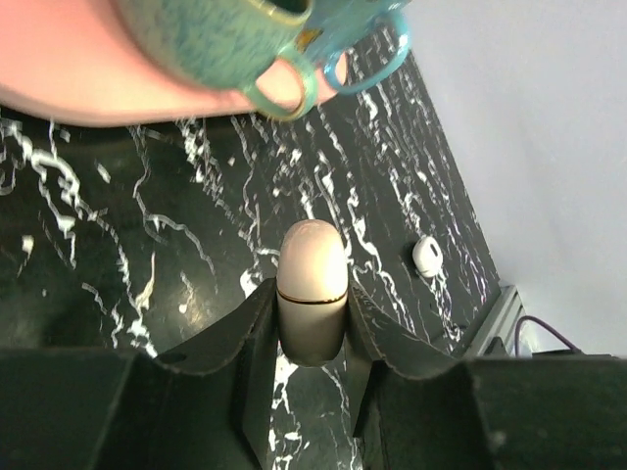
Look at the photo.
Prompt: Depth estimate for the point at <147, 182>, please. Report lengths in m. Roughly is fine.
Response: Somewhere near 0.25 meters.

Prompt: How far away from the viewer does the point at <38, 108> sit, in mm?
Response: 193 millimeters or so.

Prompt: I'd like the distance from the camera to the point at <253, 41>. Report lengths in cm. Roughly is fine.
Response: I'd estimate 22 centimeters.

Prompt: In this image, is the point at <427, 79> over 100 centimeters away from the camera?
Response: No.

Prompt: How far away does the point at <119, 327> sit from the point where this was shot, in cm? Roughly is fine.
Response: It's 21 centimeters away.

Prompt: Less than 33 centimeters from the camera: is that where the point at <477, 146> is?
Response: No.

